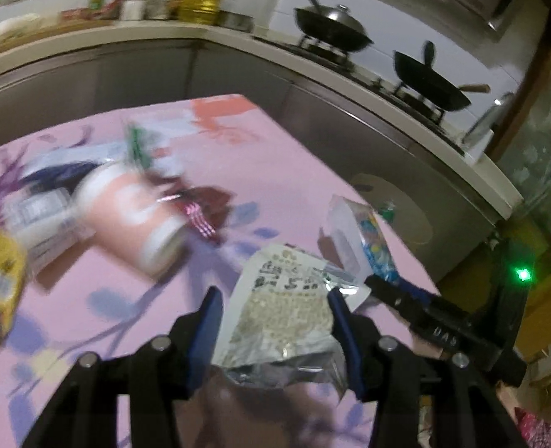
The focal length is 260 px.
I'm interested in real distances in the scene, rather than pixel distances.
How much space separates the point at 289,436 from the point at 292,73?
771 millimetres

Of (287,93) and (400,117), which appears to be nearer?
(400,117)

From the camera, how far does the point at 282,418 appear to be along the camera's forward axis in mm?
161

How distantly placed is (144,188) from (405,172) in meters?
0.657

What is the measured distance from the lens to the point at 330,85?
60.3cm

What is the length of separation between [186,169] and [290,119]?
1.655 ft

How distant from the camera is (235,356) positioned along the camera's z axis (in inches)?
3.85

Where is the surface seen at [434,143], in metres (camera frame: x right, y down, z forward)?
(0.409, -0.211, 0.547)

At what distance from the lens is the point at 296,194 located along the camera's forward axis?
1.136 feet

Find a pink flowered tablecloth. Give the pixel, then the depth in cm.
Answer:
[290, 171], 37.8 cm

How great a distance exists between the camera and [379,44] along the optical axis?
871 mm

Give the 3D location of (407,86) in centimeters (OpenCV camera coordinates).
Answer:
(46.4, -49.1, 72.8)

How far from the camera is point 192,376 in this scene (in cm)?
6.6

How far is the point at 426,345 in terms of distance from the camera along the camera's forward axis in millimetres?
256

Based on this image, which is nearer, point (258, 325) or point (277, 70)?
point (258, 325)

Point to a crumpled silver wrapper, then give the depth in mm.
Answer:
(281, 316), 110 mm

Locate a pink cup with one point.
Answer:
[132, 225]

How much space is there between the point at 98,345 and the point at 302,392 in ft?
0.554

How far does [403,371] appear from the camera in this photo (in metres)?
0.059

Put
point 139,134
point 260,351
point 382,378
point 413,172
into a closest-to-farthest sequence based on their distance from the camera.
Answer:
1. point 382,378
2. point 260,351
3. point 139,134
4. point 413,172
